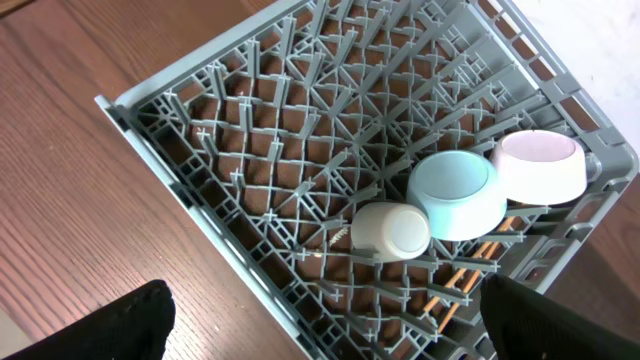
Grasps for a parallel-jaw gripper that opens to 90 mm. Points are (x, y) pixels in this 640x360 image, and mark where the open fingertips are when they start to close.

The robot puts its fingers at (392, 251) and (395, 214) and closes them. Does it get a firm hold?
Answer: No

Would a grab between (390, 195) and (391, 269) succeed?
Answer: Yes

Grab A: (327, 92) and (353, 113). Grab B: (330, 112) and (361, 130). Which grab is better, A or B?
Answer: A

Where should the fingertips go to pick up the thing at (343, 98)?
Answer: [[329, 94], [351, 109]]

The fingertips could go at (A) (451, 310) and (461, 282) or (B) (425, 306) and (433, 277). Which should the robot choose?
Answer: A

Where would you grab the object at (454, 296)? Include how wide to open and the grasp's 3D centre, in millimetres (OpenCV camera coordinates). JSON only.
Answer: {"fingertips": [[445, 307], [450, 280]], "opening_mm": 35, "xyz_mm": [165, 149, 425]}

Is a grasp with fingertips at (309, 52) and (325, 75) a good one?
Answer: Yes

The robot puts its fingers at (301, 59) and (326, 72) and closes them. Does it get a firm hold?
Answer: Yes

